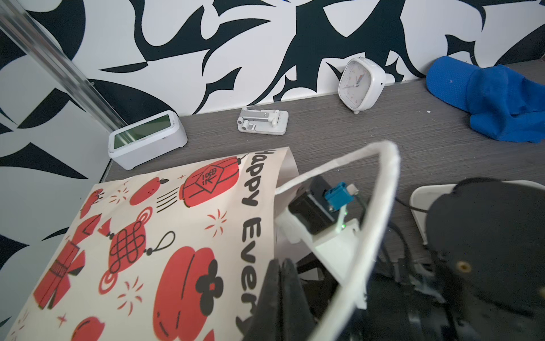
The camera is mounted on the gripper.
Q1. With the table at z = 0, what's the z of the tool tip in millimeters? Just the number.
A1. 200

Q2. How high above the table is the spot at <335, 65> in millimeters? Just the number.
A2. 49

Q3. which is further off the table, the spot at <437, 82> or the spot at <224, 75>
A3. spot at <224, 75>

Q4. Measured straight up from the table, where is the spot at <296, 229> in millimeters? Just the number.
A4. 155

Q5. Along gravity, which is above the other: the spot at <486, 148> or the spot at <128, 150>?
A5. spot at <128, 150>

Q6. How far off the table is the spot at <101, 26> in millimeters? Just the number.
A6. 186

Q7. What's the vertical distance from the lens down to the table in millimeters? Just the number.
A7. 306

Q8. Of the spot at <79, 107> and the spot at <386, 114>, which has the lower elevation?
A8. spot at <386, 114>

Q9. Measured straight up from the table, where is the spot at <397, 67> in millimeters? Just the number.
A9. 21

